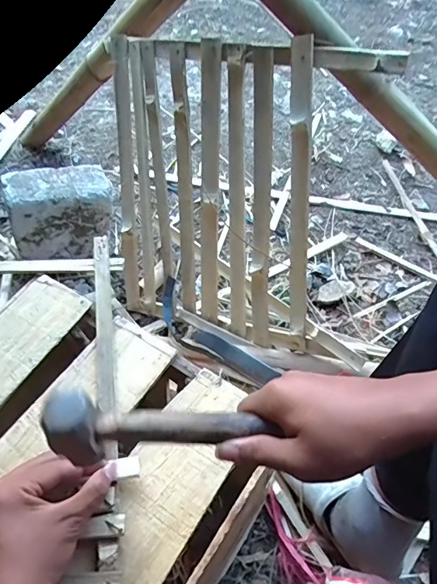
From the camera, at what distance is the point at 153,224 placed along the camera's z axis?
0.827 meters

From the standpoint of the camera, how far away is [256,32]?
156.1 cm

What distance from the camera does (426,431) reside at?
0.928ft

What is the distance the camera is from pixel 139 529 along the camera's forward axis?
0.396 metres

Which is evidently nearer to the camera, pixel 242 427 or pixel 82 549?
pixel 242 427

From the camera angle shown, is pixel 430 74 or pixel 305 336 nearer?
pixel 305 336

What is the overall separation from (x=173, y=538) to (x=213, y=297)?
49.0 cm

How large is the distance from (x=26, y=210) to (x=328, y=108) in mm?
942

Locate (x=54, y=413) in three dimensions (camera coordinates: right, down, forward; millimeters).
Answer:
(-111, 82, 293)

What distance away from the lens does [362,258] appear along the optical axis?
101.3 cm

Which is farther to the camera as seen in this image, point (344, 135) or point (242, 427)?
point (344, 135)

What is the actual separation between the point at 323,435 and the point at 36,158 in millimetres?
1108

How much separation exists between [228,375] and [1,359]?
422 mm

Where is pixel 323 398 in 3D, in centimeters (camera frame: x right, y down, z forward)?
(7.4, 7.5, 30.8)

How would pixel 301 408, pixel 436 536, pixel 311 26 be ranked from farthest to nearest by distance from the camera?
pixel 311 26 > pixel 436 536 > pixel 301 408

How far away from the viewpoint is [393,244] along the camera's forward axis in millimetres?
1052

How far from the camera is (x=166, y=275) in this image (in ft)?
2.807

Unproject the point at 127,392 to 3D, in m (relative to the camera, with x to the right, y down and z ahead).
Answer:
(-0.099, 0.108, 0.469)

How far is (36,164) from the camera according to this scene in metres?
1.134

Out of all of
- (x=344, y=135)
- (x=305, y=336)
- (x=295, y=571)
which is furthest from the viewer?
(x=344, y=135)

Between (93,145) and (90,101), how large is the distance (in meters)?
0.234

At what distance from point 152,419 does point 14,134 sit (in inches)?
45.42

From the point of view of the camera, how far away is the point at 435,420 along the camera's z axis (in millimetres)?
282
